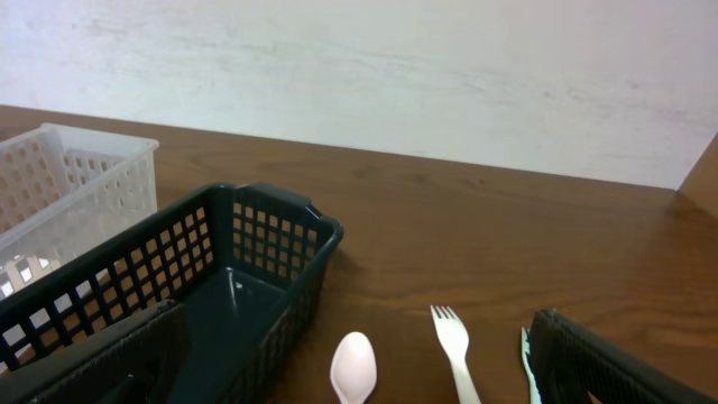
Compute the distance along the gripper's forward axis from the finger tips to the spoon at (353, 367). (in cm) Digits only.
11.7

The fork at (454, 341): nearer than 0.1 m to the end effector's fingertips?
no

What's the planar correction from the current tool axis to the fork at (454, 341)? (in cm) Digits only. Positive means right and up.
(8.0, -15.7)

